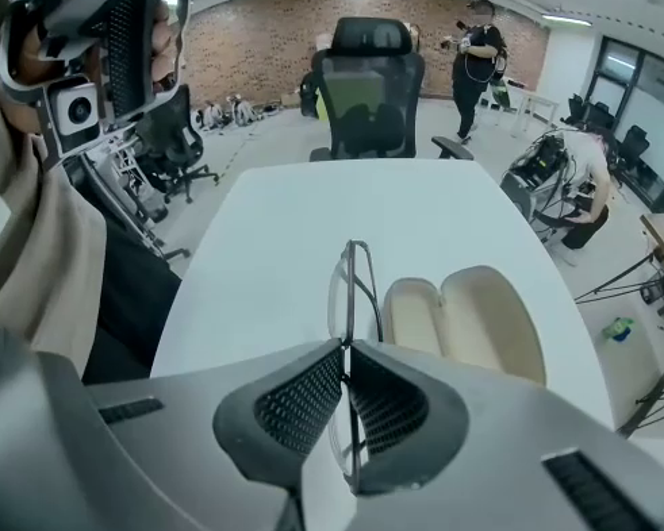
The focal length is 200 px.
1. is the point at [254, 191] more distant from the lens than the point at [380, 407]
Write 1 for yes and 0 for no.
1
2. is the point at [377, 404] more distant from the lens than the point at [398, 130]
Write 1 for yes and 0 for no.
0
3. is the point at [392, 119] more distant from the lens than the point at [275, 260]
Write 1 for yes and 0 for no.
1
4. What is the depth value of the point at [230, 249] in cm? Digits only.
32.3
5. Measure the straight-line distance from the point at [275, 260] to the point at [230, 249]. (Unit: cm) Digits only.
8.8
